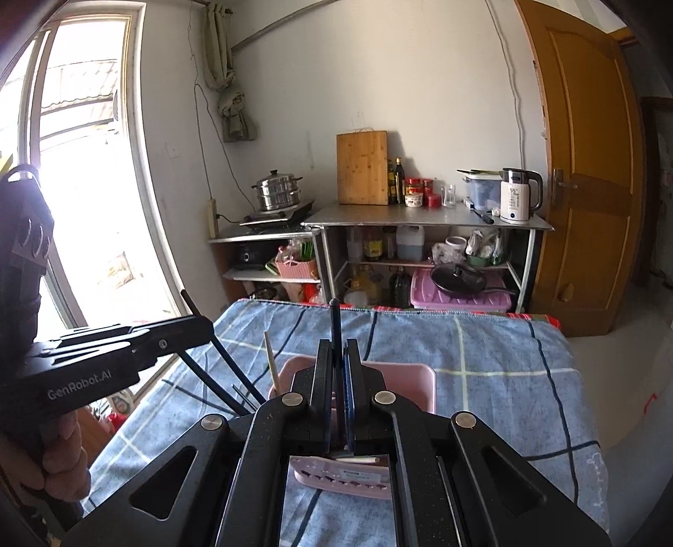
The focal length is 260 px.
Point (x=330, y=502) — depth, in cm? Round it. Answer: Around 22cm
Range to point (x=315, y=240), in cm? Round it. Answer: Around 124cm
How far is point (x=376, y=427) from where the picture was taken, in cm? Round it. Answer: Around 7cm
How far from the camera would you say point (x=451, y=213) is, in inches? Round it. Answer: Around 45in
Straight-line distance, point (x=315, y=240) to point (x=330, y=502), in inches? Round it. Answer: Around 44in
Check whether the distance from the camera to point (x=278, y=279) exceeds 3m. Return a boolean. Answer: False
